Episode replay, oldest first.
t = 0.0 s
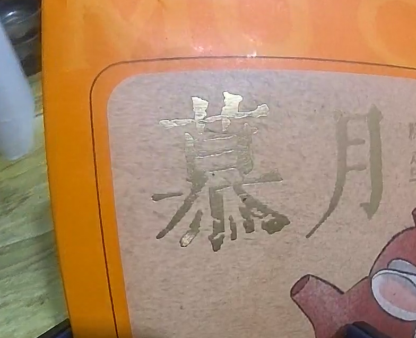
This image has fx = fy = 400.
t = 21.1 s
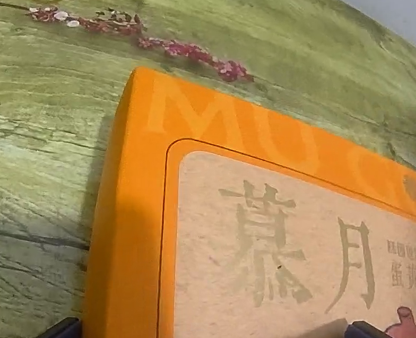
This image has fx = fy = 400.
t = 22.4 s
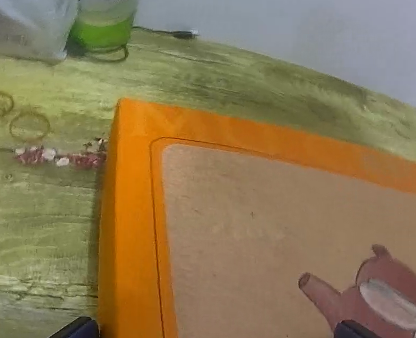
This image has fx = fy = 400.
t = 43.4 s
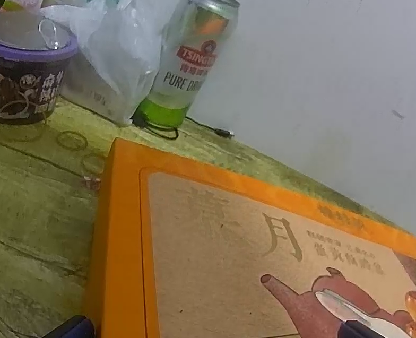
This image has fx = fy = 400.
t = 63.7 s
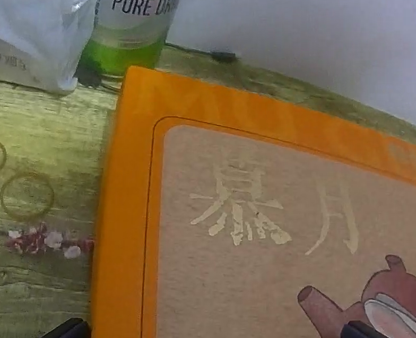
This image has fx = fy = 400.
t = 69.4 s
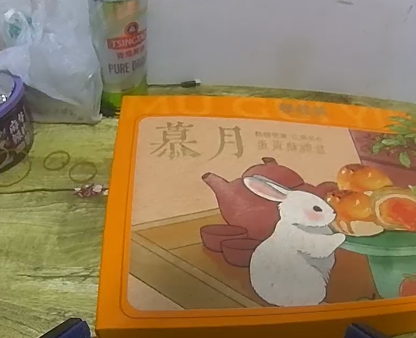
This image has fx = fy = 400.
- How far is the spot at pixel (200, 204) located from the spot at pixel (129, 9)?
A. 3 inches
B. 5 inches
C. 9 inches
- C.
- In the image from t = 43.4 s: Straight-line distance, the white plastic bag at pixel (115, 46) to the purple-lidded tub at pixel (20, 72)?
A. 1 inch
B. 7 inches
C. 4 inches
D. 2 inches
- C.
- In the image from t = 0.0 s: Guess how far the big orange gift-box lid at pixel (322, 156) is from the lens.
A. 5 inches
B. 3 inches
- A.
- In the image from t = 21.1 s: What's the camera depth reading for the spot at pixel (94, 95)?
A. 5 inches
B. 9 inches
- B.
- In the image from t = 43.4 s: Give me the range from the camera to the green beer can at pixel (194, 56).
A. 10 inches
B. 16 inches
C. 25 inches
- B.
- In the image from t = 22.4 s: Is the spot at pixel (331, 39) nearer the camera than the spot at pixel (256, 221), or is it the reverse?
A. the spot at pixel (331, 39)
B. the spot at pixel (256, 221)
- B.
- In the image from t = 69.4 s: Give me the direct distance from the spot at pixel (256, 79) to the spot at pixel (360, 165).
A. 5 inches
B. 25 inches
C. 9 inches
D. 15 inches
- C.
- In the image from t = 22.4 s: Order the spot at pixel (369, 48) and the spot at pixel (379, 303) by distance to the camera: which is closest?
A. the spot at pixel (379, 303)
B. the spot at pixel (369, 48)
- A.
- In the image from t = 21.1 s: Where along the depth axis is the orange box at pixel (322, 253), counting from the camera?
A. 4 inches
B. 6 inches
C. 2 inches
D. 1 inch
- B.
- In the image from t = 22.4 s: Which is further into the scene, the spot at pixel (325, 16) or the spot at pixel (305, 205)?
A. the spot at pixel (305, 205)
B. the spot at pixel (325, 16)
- B.
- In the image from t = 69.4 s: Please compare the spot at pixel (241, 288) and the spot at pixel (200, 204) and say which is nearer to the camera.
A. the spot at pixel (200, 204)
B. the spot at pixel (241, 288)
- B.
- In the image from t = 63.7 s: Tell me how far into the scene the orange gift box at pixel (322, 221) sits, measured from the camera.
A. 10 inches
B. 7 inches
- B.
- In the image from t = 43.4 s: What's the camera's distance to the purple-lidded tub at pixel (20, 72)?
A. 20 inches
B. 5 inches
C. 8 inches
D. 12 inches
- D.
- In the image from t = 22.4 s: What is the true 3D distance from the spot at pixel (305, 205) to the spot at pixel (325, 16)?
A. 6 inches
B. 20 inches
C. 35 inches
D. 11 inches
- D.
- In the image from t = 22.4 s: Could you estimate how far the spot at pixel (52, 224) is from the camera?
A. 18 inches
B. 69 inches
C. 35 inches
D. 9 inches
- D.
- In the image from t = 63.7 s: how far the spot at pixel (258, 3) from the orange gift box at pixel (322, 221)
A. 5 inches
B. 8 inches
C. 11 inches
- B.
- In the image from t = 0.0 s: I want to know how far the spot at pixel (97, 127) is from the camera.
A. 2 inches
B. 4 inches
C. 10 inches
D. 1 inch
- B.
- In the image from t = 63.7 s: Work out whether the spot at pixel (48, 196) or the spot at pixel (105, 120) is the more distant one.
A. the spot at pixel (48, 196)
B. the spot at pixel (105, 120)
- B.
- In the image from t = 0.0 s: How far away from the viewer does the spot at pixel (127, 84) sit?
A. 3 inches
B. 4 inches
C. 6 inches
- B.
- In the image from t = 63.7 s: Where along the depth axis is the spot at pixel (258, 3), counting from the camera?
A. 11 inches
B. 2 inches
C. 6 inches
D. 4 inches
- A.
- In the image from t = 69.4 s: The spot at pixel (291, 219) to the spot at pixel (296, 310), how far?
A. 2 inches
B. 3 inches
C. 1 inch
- B.
